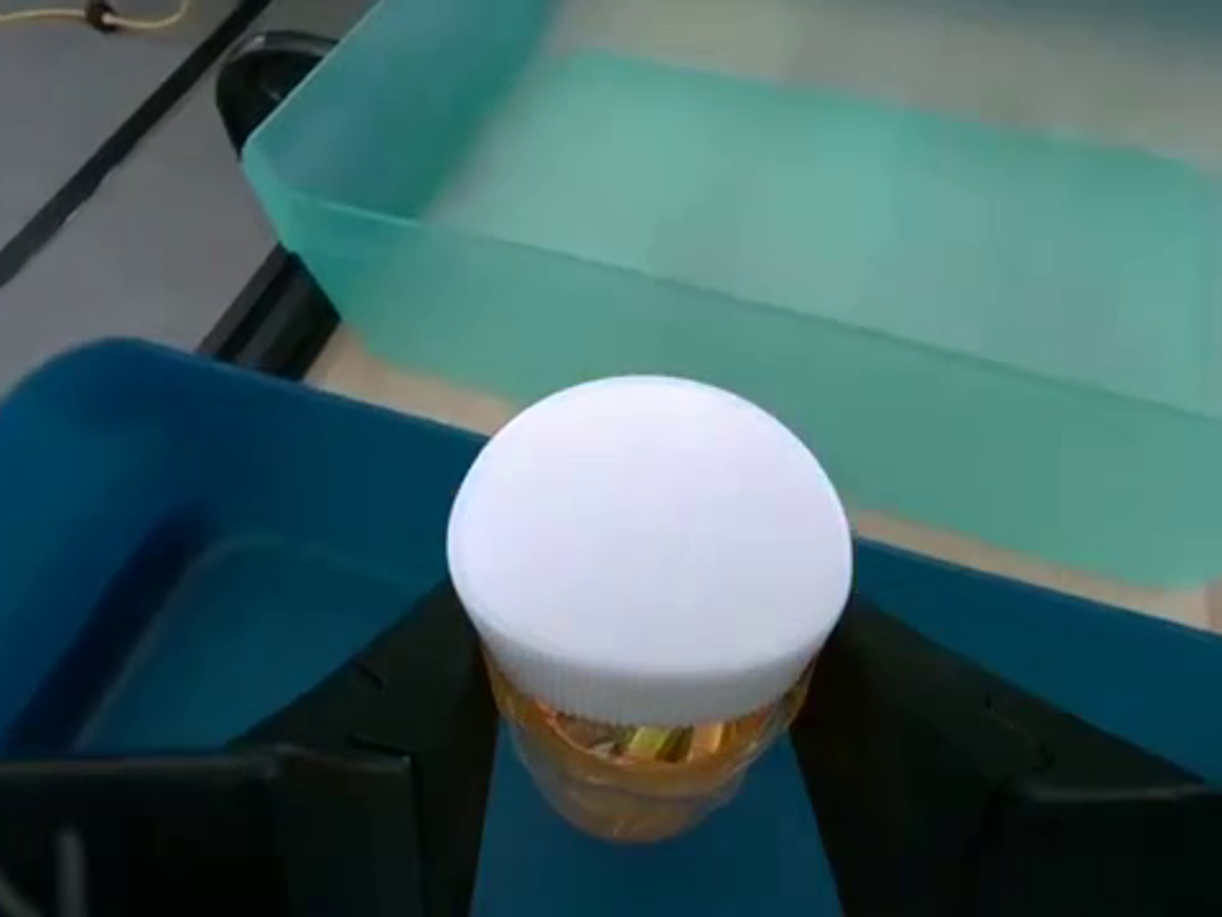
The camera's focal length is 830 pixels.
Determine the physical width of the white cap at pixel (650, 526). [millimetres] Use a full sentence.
Side to side, the width of the white cap at pixel (650, 526) is about 42 mm.
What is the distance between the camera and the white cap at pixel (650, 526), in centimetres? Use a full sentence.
The white cap at pixel (650, 526) is at a depth of 9 cm.
